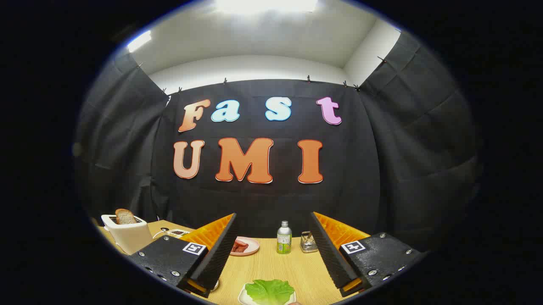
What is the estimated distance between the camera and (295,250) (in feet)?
1.646

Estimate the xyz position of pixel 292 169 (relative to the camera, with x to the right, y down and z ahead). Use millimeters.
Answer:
(105, 83, 862)

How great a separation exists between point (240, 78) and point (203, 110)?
69.4 cm

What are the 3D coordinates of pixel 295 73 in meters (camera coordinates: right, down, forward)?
(0.246, -1.206, 1.415)

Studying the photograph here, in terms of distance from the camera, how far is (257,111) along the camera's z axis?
3.298 feet

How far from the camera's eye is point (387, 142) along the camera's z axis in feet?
2.379

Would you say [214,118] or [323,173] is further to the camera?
[214,118]

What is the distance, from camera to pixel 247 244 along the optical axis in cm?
54.9

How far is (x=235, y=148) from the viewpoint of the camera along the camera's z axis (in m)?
0.907

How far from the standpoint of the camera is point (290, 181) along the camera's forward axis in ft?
2.757

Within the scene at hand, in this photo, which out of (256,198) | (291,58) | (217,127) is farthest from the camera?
(291,58)

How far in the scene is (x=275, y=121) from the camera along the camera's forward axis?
96.9 centimetres

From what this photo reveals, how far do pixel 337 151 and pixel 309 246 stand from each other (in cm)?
70.7

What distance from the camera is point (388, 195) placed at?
0.642m

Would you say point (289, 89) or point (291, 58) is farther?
point (291, 58)

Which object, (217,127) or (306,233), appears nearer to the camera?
(306,233)

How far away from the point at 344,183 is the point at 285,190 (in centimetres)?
40.3

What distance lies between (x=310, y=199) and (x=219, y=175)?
610 mm

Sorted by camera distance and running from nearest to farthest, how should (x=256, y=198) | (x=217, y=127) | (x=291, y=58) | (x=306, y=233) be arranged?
(x=306, y=233) → (x=256, y=198) → (x=217, y=127) → (x=291, y=58)

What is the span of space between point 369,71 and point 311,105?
1.119 metres

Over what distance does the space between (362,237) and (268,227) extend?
81.2 cm

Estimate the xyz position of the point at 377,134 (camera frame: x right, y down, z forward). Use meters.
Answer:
(0.758, -0.197, 0.814)

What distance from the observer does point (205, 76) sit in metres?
1.331
